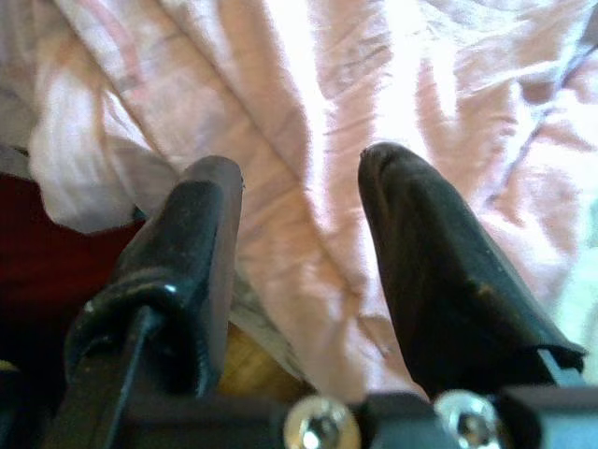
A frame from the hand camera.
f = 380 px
1. Let me know the depth of the pink cloth seen at (308,93). (Unit: cm) Use a full sentence.
The distance from the camera to the pink cloth seen at (308,93) comes out to 18.8 cm.
2. How far back from the lens is the spot at (194,110)? (Unit: cm) Use a full sentence.
In this image, the depth of the spot at (194,110) is roughly 20.7 cm.
3. Kindly provide the distance between the spot at (505,79) and the pink cloth seen at (308,93). (Unit: cm) Use a full sentence.
The distance separating the spot at (505,79) and the pink cloth seen at (308,93) is roughly 10.4 cm.
4. The spot at (279,276) is how far from the camera? (Unit: cm) Use a full sentence.
The distance between the lens and the spot at (279,276) is 19.5 cm.
5. Guess how far the spot at (290,166) is from the lens. (Unit: cm) Use a full sentence.
The distance between the lens and the spot at (290,166) is 18.9 cm.
